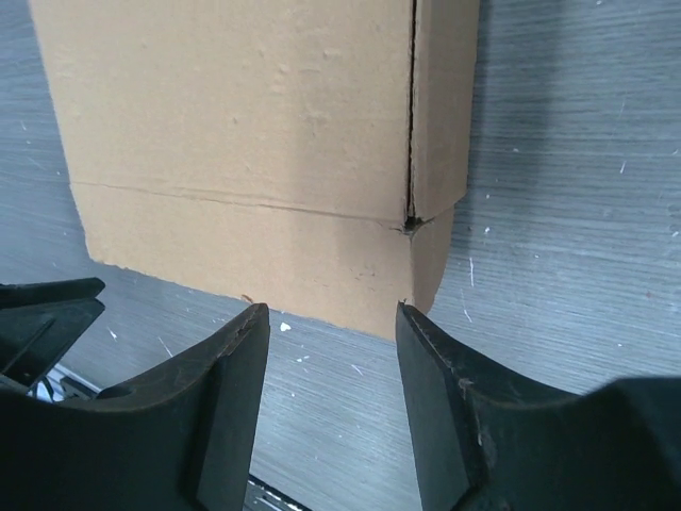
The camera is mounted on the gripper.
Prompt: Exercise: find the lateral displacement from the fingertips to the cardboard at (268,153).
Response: Left: 1.1 inches

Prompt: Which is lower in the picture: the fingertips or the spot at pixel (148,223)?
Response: The fingertips

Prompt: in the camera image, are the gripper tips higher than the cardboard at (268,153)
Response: No

